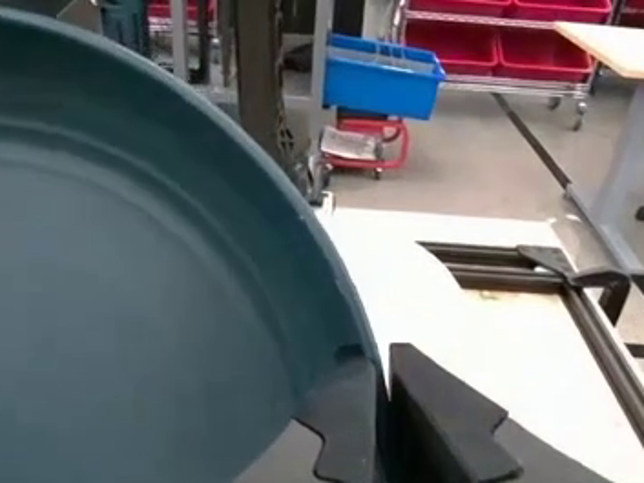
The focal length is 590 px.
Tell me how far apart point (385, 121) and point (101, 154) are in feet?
8.66

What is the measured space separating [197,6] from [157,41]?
0.22 meters

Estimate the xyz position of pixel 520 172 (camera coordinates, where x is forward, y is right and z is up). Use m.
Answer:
(2.955, 0.992, 0.344)

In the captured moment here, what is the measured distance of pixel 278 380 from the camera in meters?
0.13

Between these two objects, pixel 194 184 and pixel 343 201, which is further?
pixel 343 201

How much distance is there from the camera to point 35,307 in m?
0.13

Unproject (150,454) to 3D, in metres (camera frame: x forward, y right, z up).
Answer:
(0.128, -0.038, -0.047)

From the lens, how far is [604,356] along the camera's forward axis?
0.61 meters

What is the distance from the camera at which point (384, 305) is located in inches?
26.40

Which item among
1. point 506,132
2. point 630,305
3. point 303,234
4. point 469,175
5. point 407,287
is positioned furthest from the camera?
point 506,132

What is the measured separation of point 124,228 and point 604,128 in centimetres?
391.8

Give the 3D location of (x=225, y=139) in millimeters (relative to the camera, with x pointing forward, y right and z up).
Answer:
(125, -20, 21)

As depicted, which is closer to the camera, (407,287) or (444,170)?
(407,287)

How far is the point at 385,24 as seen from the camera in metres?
3.58

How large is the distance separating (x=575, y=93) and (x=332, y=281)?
3.77 meters

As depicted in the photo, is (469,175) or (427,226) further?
(469,175)

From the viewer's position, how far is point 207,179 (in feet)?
0.43

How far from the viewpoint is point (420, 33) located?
133.47 inches

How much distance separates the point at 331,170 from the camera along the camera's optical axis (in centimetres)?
278.6

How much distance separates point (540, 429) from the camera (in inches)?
20.80

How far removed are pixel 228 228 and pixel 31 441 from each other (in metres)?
0.06

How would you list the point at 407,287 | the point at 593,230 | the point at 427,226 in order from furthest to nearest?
1. the point at 593,230
2. the point at 427,226
3. the point at 407,287

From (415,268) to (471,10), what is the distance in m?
2.94
